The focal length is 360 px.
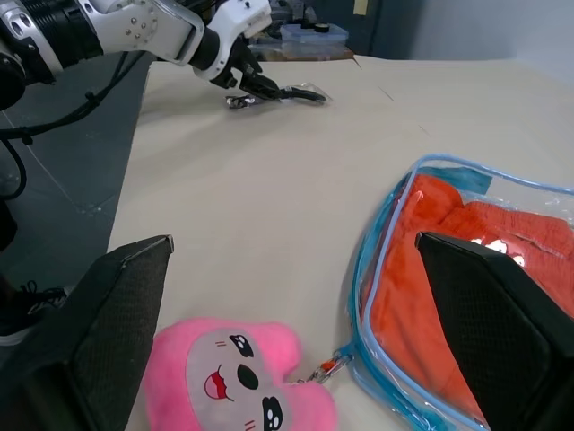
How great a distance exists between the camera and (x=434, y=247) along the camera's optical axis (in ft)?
0.307

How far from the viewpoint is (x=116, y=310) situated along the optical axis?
0.221ft

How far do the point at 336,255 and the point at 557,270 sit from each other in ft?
0.548

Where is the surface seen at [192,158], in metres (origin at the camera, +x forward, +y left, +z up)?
(0.396, 0.100, 0.066)

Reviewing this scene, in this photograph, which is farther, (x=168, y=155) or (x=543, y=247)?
(x=168, y=155)

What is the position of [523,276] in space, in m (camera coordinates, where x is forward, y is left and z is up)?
(0.070, -0.049, -0.012)

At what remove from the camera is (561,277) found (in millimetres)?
261

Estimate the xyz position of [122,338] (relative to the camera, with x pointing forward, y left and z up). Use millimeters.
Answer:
(69, 32, -24)

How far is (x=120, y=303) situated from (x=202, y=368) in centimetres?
10.8

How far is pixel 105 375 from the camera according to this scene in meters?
0.062

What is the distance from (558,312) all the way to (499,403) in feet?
0.071

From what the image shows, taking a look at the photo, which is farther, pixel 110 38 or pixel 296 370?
pixel 110 38

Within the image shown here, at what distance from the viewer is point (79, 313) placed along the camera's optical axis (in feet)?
0.200

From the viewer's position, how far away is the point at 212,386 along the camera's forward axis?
0.526ft

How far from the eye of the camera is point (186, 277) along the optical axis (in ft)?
0.907

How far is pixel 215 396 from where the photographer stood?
159 mm

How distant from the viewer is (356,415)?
7.99 inches

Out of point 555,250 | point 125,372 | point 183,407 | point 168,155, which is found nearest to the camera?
point 125,372

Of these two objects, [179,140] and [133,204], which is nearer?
[133,204]

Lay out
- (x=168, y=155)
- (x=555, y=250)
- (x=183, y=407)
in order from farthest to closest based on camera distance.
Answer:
1. (x=168, y=155)
2. (x=555, y=250)
3. (x=183, y=407)

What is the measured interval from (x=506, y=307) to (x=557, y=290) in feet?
0.816

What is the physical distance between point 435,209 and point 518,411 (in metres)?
0.259

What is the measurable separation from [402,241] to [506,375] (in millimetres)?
218
